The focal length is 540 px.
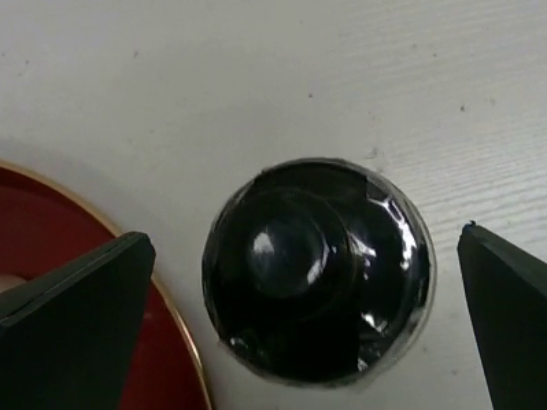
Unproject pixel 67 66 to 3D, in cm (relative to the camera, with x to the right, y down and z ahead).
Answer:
(-10.6, -7.2, 28.4)

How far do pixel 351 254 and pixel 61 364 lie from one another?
0.192ft

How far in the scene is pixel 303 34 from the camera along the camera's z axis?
25.9 cm

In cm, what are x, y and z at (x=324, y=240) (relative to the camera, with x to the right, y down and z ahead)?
(1.0, 0.7, 10.3)

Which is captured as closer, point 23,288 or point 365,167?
point 23,288

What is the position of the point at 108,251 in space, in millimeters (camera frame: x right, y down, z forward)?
(-38, 11, 129)

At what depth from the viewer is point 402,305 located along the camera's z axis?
12.6 centimetres

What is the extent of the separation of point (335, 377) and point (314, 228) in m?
0.043

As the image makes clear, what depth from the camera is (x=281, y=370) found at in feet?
0.421

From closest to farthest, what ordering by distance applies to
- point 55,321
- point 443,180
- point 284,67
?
point 55,321 → point 443,180 → point 284,67

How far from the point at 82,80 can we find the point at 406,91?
16.3cm

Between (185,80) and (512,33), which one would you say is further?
(185,80)

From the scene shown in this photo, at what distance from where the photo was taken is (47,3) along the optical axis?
0.293 metres

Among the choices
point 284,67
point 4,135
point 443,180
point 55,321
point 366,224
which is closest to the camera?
point 55,321

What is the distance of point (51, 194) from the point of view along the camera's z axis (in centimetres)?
25.3

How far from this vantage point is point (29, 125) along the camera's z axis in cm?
28.3

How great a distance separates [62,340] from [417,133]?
0.180 metres

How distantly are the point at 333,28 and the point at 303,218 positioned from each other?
17.7cm

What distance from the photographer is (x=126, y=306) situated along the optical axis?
0.135 m

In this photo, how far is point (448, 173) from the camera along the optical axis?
23.3 cm

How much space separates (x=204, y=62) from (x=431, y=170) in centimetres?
12.2

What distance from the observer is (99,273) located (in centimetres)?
11.9

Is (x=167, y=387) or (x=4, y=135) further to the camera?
(x=4, y=135)
